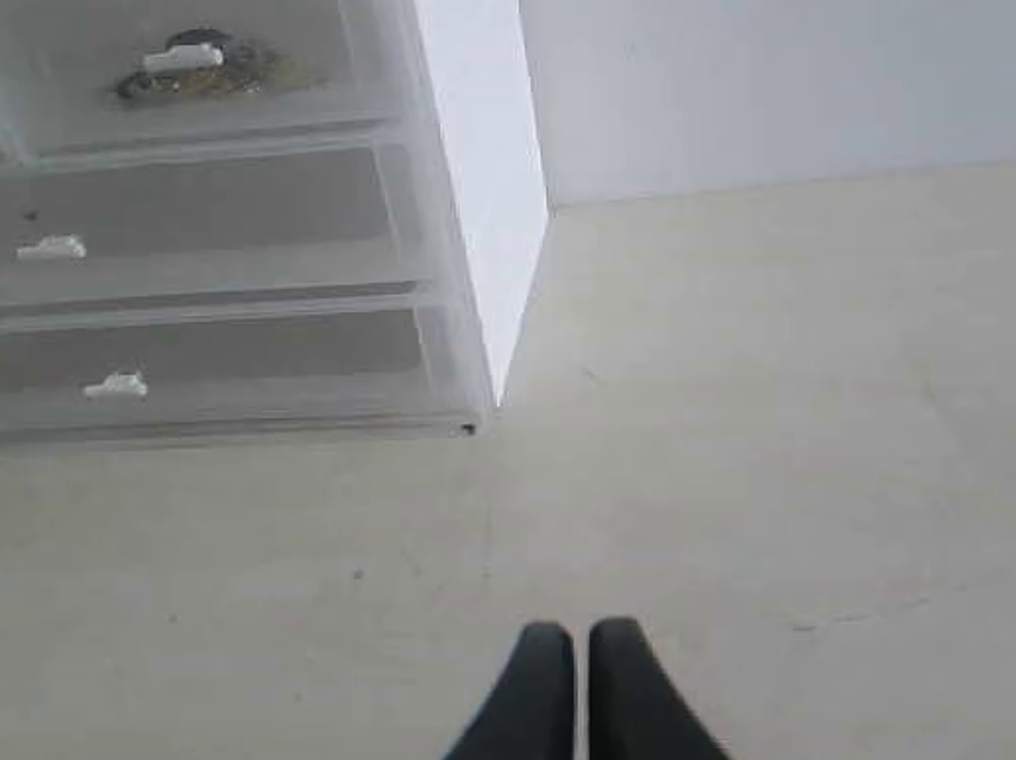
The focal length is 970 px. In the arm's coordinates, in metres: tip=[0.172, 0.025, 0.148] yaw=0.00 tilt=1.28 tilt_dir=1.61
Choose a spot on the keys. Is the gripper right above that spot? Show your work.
Keys: at (207, 69)
Going straight down, the gripper lands: below the picture
Offset right in the picture ≈ -0.154 m
Offset up in the picture ≈ 0.328 m
Picture right, in the arm's axes = (cos(yaw), sin(yaw)) = (cos(0.00), sin(0.00)) = (1.000, 0.000)
Picture up, in the arm's axes = (-sin(yaw), cos(yaw)) = (0.000, 1.000)
Move = offset right × picture right + offset up × picture up = -0.154 × (1.000, 0.000) + 0.328 × (0.000, 1.000) = (-0.154, 0.328) m
Goal = tip + move = (0.172, 0.025) + (-0.154, 0.328) = (0.018, 0.353) m
Length of the move = √((-0.154)² + 0.328²) = 0.362 m
Lined up (within 0.02 m)? 0.362 ≥ 0.02, so no
